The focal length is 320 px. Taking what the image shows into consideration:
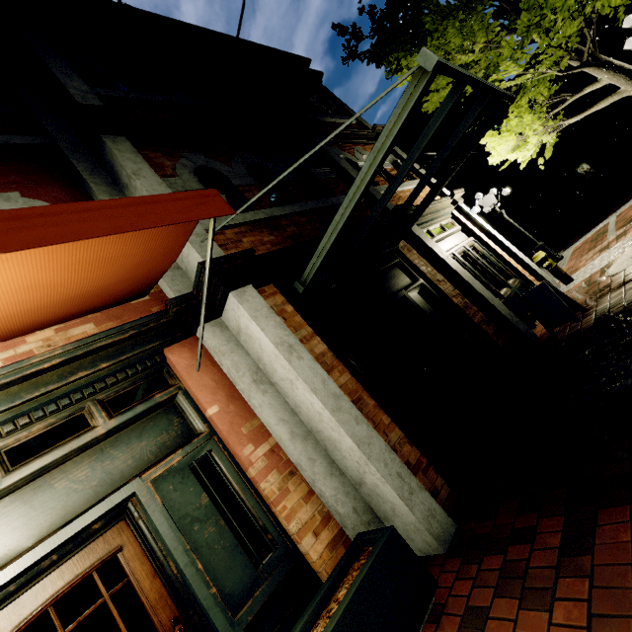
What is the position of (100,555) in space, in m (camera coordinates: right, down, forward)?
(-2.14, 2.38, 3.14)

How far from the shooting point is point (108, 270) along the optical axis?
7.54 feet

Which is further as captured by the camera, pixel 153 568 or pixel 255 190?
pixel 255 190

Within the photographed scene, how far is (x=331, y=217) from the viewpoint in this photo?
5.51 metres

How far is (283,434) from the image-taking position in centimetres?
315

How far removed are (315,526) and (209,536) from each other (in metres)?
0.93

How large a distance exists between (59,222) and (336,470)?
116 inches

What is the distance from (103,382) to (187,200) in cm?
210

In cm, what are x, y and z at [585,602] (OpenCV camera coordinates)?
(133, 142, 156)

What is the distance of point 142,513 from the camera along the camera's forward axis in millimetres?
3316

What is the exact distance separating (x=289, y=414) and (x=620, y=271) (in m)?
5.81

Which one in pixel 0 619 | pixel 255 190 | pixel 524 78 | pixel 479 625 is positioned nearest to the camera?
pixel 479 625

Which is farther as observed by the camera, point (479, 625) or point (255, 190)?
point (255, 190)

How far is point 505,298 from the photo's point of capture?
6.51 metres

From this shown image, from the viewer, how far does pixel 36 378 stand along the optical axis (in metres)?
2.67

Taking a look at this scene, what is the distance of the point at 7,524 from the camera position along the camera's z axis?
2.29m

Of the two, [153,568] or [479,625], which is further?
[153,568]

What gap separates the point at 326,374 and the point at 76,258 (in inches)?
89.1

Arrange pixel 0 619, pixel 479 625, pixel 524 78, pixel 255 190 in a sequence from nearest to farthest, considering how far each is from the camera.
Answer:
pixel 479 625, pixel 0 619, pixel 255 190, pixel 524 78

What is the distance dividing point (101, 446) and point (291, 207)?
12.9 ft

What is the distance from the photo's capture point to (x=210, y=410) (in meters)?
3.16

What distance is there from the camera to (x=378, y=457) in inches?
115

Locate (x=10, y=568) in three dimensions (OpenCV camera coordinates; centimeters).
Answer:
(-204, 168, 211)
